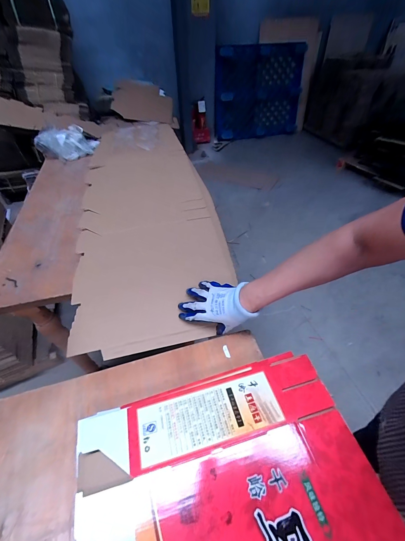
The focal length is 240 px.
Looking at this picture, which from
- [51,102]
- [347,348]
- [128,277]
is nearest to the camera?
[128,277]

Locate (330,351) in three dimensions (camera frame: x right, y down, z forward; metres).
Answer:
(0.696, 0.440, 1.329)

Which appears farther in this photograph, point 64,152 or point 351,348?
point 351,348

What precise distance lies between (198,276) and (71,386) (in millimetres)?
381

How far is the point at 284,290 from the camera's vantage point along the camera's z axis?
44.5 centimetres

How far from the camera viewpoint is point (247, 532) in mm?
320

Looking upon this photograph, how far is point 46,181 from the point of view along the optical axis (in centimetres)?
106.4

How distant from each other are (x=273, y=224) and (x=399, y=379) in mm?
1566

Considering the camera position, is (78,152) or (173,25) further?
(173,25)

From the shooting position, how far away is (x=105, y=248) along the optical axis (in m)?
0.717

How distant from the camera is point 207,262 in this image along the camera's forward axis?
2.326 ft

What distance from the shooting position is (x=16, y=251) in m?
0.752

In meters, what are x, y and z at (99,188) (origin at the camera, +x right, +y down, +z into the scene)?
(-0.369, -0.293, 0.874)

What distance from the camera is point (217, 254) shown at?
2.352ft

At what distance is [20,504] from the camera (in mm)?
372

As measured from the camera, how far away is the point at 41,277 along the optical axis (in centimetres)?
68.4

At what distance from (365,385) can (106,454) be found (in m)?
1.270

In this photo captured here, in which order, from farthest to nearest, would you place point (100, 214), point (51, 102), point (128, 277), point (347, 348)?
point (51, 102) > point (347, 348) > point (100, 214) > point (128, 277)

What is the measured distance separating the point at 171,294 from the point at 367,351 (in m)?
1.262

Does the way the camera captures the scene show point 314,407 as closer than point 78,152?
Yes

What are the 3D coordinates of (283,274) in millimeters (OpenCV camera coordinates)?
(145, 7, 436)

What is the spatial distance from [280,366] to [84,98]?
2496 millimetres

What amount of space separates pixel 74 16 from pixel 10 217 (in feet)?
5.550
